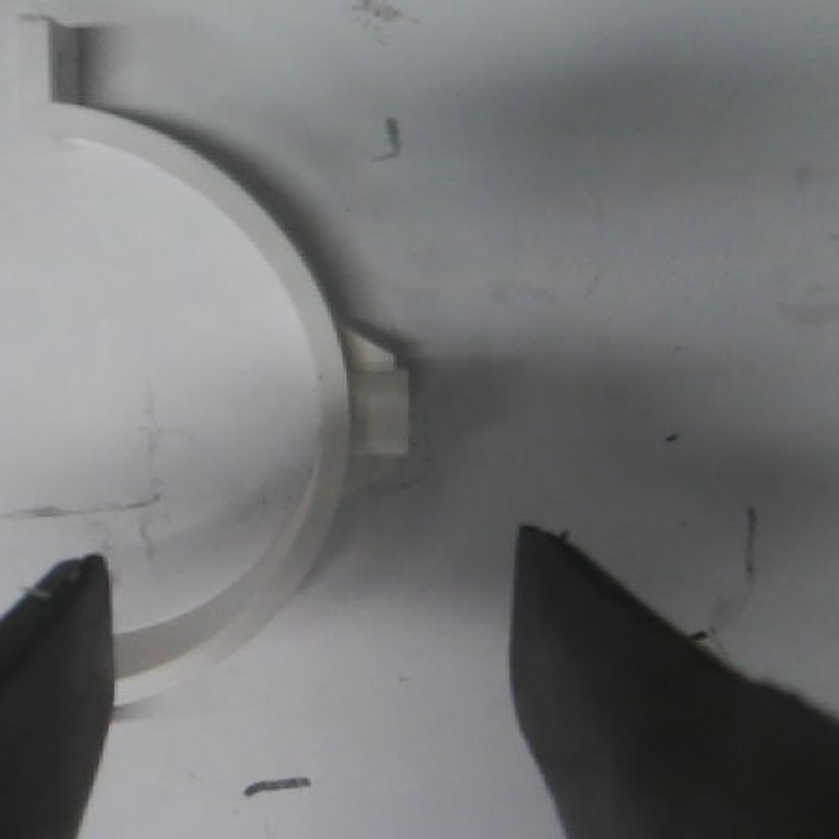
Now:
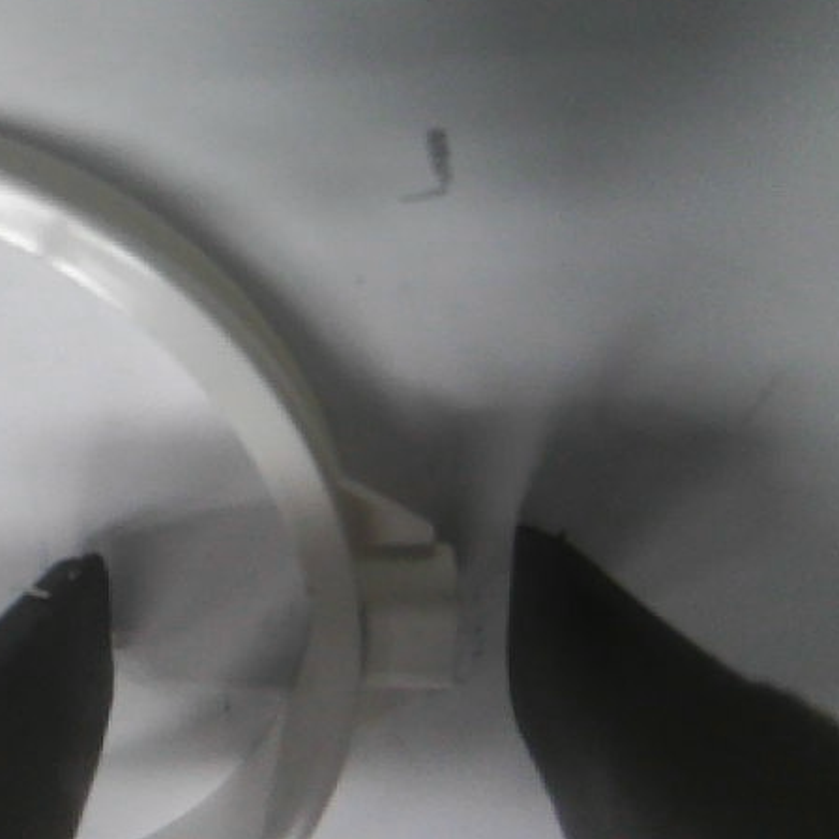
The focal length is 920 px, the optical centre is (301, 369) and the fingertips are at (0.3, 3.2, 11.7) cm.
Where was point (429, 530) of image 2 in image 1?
[393, 359]
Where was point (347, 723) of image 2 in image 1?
[342, 479]
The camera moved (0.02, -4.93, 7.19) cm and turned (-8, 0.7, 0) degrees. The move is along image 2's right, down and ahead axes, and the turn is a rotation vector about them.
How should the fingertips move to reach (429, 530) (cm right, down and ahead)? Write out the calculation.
Match in image 1: (393, 359)
Lens distortion: small
With the camera's turn undone = (393, 359) rotated by (8, -0.7, 0) degrees = (383, 230)
Shift in y = 230 - 530 = -300 px
Pixels from centre = 230 - 369 = -139 px
Depth = (focal length * move down - pixels from centre * move ahead) / shift = (920 * (-4.93) - (-139) * 7.19) / (-300) = (-4535.6 - (-999.41)) / (-300) = -3536.19 / (-300) = 11.8 cm
Right of the camera = (x - centre x) * depth / focal length = (429 - 301) * 11.8 / 920 = 1.6 cm
Down from the camera = (y - centre y) * depth / focal length = (530 - 369) * 11.8 / 920 = 2.1 cm
From the fingertips = (right, down, depth) - fingertips = (1.6, 2.1, 11.8) - (0.3, 3.2, 11.7) = (1.3, -1.1, 0.1) cm
Between the fingers? maybe
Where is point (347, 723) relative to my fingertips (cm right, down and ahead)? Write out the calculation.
Match in image 1: (342, 479)
Lens distortion: small
With the camera's turn undone = (342, 479) rotated by (8, -0.7, 0) degrees = (330, 350)
Shift in y = 350 - 723 = -373 px
Pixels from centre = 350 - 369 = -19 px
Depth = (focal length * move down - pixels from centre * move ahead) / shift = (920 * (-4.93) - (-19) * 7.19) / (-373) = (-4535.6 - (-136.61)) / (-373) = -4398.99 / (-373) = 11.8 cm
Right of the camera = (x - centre x) * depth / focal length = (347 - 301) * 11.8 / 920 = 0.6 cm
Down from the camera = (y - centre y) * depth / focal length = (723 - 369) * 11.8 / 920 = 4.5 cm
From the fingertips = (right, down, depth) - fingertips = (0.6, 4.5, 11.8) - (0.3, 3.2, 11.7) = (0.3, 1.3, 0.1) cm
Between the fingers? maybe
